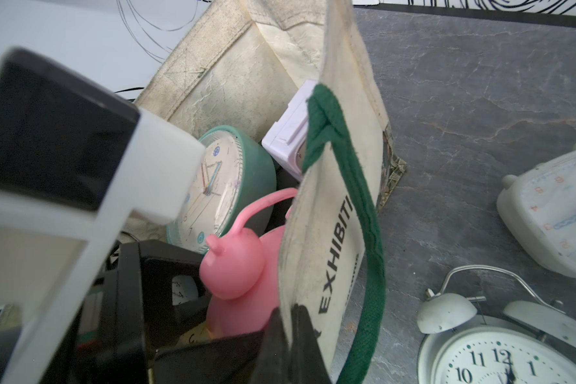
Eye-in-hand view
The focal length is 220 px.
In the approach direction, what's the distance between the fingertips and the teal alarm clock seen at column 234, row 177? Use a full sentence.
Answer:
The gripper's remaining advance to be level with the teal alarm clock seen at column 234, row 177 is 10.8 cm.
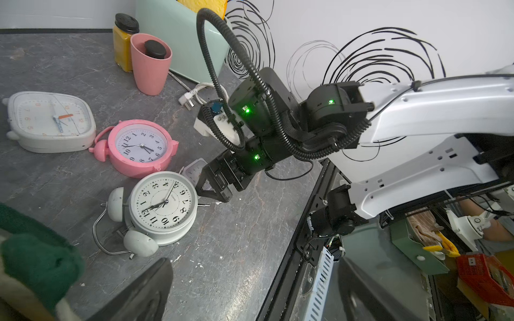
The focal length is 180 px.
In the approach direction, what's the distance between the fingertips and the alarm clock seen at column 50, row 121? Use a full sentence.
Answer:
The gripper's remaining advance to be level with the alarm clock seen at column 50, row 121 is 22.2 cm.
